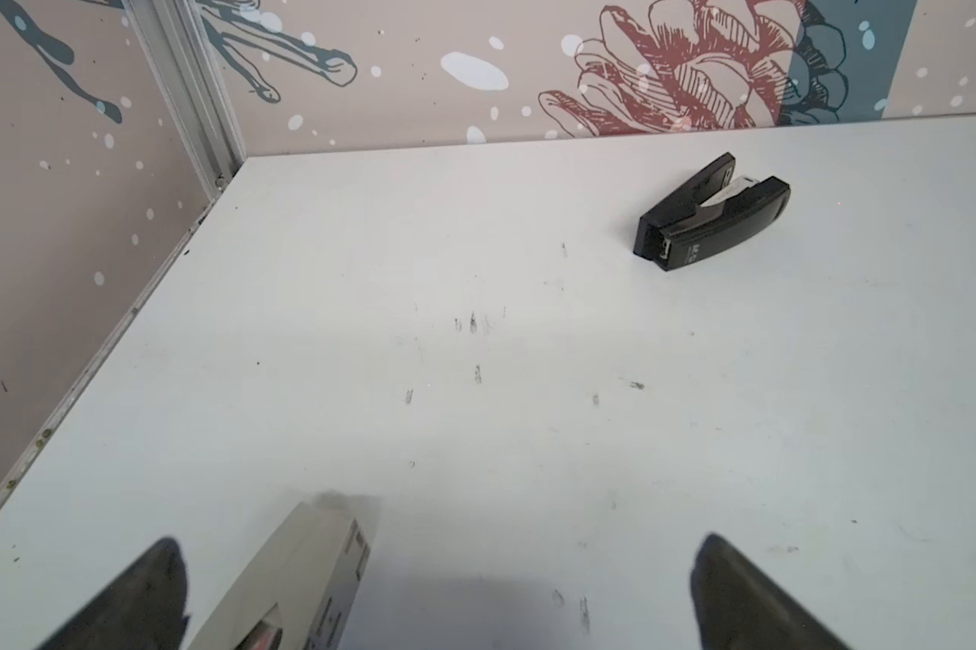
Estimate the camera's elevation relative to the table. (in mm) 230 mm.
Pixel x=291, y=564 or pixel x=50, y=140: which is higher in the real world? Pixel x=50, y=140.
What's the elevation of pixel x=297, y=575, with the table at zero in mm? 29 mm.
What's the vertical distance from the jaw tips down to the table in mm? 131 mm.
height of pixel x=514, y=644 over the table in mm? 0 mm.
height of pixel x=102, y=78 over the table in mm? 104 mm.
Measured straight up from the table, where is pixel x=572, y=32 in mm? 73 mm.
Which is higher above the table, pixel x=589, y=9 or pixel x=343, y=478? Pixel x=589, y=9.
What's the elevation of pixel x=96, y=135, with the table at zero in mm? 74 mm.
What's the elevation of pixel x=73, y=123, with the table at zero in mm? 90 mm.
